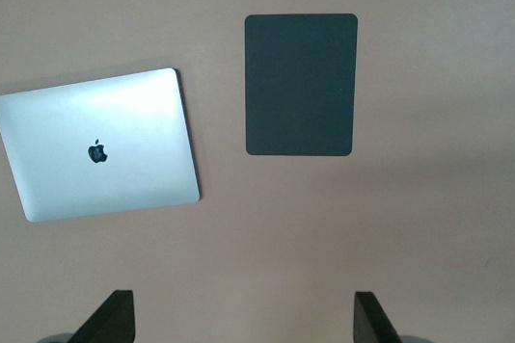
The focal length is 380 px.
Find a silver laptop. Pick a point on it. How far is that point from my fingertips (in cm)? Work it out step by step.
Where the fingertips would meet: pixel (243, 311), depth ≈ 16.4 cm
Silver laptop: pixel (95, 146), depth ≈ 59.2 cm
Forward = object depth − fingertip depth = 59.2 − 16.4 = 42.8 cm
Right of the fingertips ≈ -26.2 cm
Down from the fingertips ≈ -9.9 cm
Distance = √(forward² + right² + down²) = √(42.8² + (-26.2)² + (-9.9)²) = 51.1 cm
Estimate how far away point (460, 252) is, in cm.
60.7
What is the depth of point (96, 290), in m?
0.658
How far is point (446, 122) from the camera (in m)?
0.563
